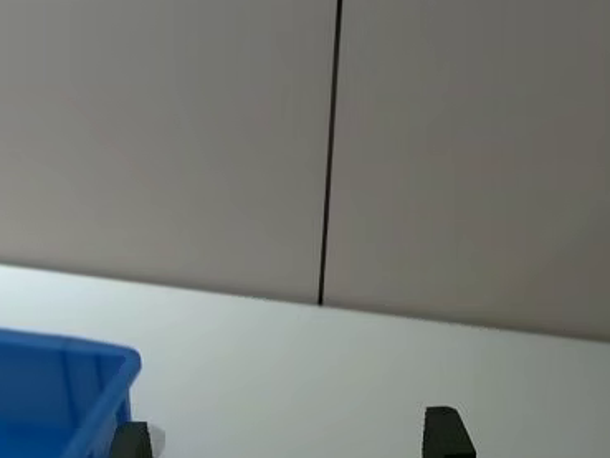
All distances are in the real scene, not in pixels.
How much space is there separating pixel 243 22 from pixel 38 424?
13.19 inches

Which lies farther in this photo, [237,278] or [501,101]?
[237,278]

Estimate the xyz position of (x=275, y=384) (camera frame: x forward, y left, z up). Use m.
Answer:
(0.490, 0.023, -0.119)

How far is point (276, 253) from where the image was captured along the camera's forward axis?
0.59 meters

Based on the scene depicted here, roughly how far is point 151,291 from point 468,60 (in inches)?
13.35

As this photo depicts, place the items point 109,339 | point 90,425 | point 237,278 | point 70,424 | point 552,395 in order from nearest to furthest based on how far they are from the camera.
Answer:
point 90,425 → point 70,424 → point 552,395 → point 109,339 → point 237,278

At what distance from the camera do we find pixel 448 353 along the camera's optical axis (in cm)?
53.6

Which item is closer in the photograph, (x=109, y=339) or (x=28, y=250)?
(x=109, y=339)

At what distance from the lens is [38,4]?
1.765 ft

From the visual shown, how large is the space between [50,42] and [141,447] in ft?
1.57

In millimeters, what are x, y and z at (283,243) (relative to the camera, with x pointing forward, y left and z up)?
(587, 20, -14)

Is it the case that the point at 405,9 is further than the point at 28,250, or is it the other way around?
the point at 28,250

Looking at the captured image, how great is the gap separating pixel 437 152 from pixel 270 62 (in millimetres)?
151

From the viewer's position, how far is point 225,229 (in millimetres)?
591

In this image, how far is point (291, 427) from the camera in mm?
448

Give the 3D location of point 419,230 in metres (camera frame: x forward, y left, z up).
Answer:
(0.560, -0.096, -0.002)

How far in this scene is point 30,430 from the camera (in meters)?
0.42

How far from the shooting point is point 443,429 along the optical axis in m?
0.16

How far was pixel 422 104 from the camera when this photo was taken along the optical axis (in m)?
0.52

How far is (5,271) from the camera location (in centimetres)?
62.8

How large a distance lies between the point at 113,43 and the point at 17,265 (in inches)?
10.09

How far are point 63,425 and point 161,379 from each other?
86 mm

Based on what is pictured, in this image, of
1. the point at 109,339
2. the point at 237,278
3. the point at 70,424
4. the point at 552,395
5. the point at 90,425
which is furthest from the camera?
the point at 237,278
